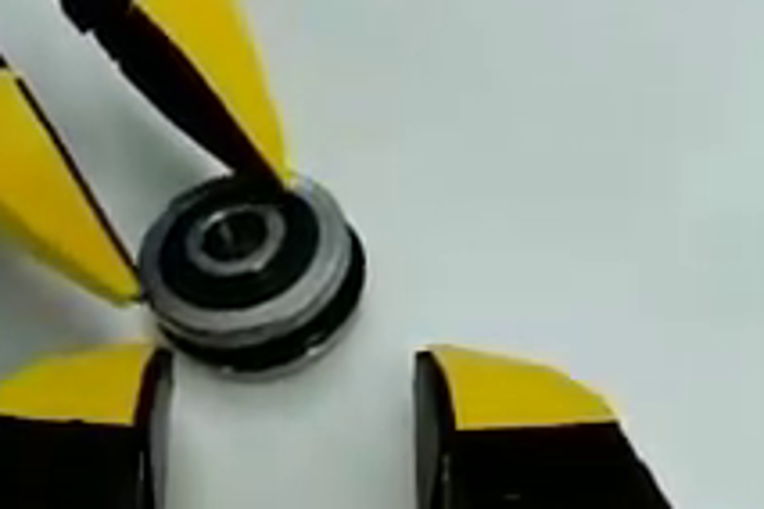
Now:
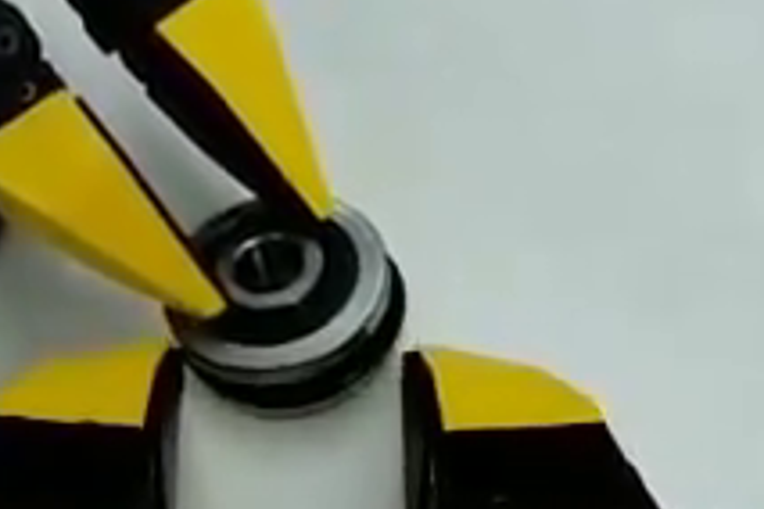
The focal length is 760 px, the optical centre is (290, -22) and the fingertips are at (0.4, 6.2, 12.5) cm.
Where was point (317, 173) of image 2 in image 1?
[281, 146]
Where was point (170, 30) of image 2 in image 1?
[148, 7]
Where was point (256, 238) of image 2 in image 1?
[224, 210]
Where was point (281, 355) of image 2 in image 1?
[246, 319]
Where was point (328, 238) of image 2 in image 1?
[290, 208]
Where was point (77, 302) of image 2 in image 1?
[58, 285]
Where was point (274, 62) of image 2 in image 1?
[242, 39]
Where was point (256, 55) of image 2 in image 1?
[225, 32]
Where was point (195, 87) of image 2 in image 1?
[172, 63]
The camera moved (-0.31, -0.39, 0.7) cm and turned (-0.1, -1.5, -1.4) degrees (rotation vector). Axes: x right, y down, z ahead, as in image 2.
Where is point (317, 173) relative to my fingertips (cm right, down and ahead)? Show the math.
Same point in image 1: (281, 146)
Lens distortion: too large to triangulate
Depth ≈ 13.5 cm
Right of the camera = (x - centre x) * depth / focal length = (317 - 290) * 13.5 / 760 = 0.5 cm
Down from the camera = (y - centre y) * depth / focal length = (173 - (-22)) * 13.5 / 760 = 3.5 cm
Offset = (right, down, depth) - fingertips = (0.5, 3.5, 13.5) - (0.4, 6.2, 12.5) = (0.1, -2.7, 1.0) cm
Between the fingers? no
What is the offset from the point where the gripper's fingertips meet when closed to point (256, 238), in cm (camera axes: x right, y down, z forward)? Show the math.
Same point in image 1: (224, 210)
Lens distortion: too large to triangulate
Depth ≈ 13.4 cm
Right of the camera ≈ -0.6 cm
Down from the camera ≈ 4.8 cm
Offset = (right, down, depth) - fingertips = (-0.6, 4.8, 13.4) - (0.4, 6.2, 12.5) = (-1.0, -1.4, 0.9) cm
Between the fingers? maybe
